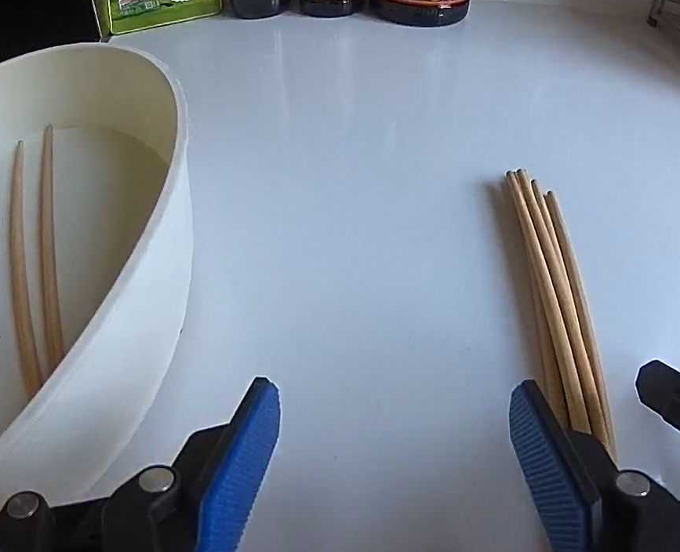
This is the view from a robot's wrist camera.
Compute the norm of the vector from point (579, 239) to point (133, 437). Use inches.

About 9.6 in.

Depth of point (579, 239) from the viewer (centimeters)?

The camera is 24.2 cm from point (579, 239).

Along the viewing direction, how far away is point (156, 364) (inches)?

Roughly 6.7 in from the viewpoint.

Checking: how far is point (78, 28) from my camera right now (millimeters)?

390 mm or so.

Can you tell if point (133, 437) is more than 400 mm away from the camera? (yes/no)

No.

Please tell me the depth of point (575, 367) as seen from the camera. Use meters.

It's 0.184 m away.

